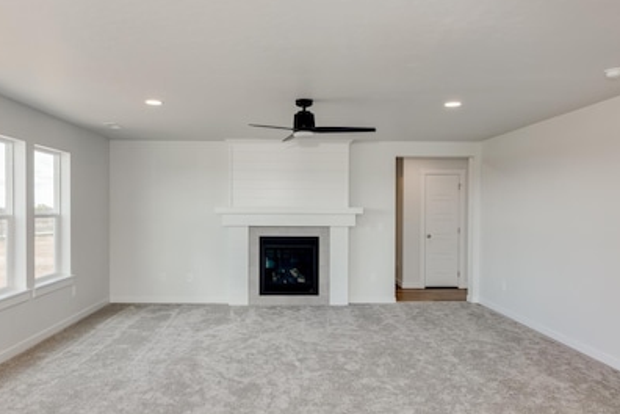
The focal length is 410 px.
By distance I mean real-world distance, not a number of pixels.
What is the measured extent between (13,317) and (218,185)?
2.90 meters

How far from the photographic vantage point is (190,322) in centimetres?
491

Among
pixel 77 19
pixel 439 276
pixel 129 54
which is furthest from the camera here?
pixel 439 276

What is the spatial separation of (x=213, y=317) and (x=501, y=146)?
4384mm

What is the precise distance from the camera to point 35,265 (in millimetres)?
4236

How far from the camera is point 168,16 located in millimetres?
2059

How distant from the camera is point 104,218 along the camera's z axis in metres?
5.69

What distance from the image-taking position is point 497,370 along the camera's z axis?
352 cm

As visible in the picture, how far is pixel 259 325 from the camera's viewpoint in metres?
4.82

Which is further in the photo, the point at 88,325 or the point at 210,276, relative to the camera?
the point at 210,276

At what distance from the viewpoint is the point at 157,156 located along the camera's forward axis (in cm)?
586

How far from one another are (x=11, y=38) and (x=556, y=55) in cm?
330

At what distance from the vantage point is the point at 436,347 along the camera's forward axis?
411cm

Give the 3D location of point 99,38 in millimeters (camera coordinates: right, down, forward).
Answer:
(-1209, -962, 2328)

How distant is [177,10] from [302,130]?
1.77m

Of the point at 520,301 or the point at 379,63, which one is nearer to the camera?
the point at 379,63

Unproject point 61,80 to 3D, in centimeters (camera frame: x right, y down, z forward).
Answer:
(-192, -97, 313)

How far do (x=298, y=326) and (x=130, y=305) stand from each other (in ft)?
8.38

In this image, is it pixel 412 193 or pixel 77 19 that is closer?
pixel 77 19

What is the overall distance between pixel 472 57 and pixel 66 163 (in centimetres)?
454

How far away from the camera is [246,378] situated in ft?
10.9

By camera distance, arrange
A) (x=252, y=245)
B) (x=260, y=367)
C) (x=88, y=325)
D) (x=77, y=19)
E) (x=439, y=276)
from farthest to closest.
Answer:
(x=439, y=276) > (x=252, y=245) > (x=88, y=325) > (x=260, y=367) > (x=77, y=19)

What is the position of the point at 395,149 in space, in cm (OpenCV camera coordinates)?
(126, -84, 608)
